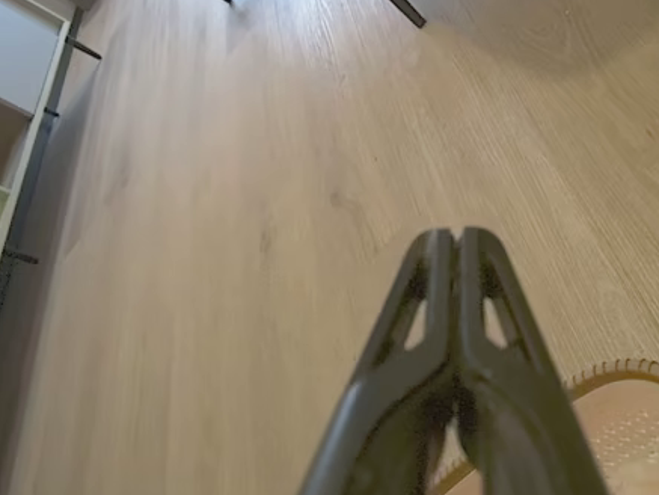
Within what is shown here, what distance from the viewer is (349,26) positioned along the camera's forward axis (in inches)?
48.52

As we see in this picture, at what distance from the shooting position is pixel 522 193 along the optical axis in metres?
0.746

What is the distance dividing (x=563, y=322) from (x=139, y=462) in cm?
80.0

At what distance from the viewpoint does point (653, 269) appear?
0.583m

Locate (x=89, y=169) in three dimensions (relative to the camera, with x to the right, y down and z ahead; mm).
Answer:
(-669, -230, 2234)

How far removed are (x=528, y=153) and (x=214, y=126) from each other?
936mm

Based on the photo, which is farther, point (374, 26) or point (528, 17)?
point (374, 26)

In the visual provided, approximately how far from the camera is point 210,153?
4.980ft

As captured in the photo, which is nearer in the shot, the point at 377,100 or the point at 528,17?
the point at 528,17

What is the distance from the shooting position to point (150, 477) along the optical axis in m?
1.188

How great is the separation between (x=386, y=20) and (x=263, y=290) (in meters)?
0.452

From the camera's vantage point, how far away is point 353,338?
896 mm

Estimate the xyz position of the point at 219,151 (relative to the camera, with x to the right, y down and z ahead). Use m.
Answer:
(-0.209, -0.189, 1.484)

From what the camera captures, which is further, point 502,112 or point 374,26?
point 374,26

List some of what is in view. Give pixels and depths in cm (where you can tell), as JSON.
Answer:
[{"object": "laundry basket", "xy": [656, 432]}, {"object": "wood floor", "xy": [272, 190], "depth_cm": 123.6}]

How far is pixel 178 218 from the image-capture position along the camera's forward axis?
1.516 m

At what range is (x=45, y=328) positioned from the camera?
75.62 inches

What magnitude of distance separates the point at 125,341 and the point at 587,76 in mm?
1037
